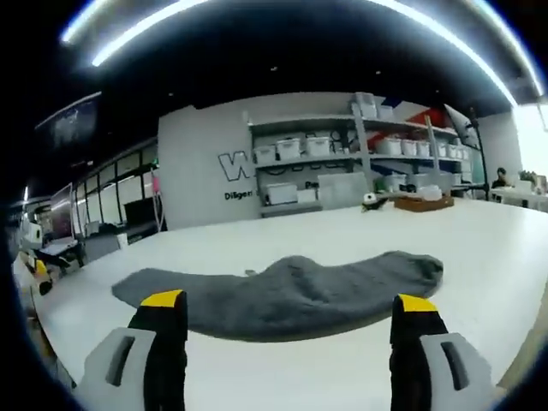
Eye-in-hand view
deeper of the spot at pixel (402, 214) and the spot at pixel (231, 164): spot at pixel (231, 164)
the brown tray at (424, 204) depth (cm): 72
the spot at pixel (428, 125)/the spot at pixel (369, 295) closer to camera: spot at pixel (369, 295)
the spot at pixel (384, 320) depth from viewpoint (cm): 19
the spot at pixel (195, 229) camera distance (cm): 112
the spot at pixel (255, 307) camera distance (cm): 25
the spot at pixel (255, 307) to the brown tray at (424, 204) dist (cm): 91
